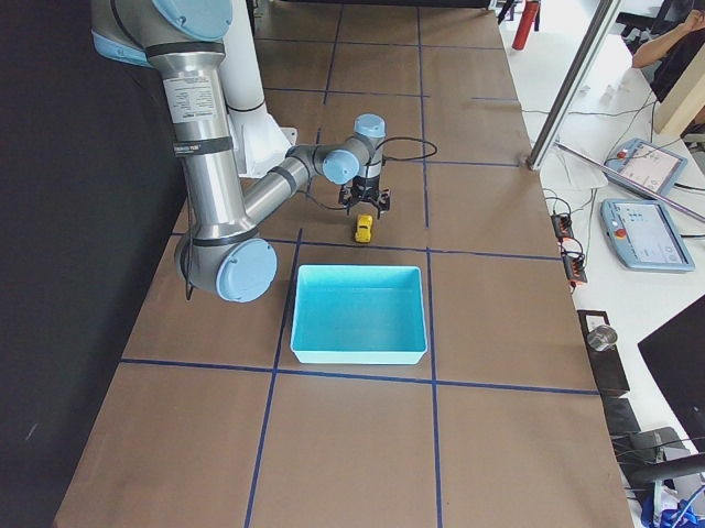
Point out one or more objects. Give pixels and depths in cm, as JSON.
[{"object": "silver metal cylinder", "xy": [604, 337], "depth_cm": 109.1}, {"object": "red fire extinguisher", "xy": [529, 17], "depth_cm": 195.6}, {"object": "black monitor", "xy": [674, 352], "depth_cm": 90.3}, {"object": "grey aluminium frame post", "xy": [602, 18], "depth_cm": 102.6}]
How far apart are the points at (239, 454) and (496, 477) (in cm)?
56.9
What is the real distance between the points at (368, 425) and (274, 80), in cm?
146.2
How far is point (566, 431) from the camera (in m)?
0.94
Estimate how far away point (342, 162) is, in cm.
91.9
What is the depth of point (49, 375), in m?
0.92
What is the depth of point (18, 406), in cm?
83.2
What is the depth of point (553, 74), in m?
1.96
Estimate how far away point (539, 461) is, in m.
0.91
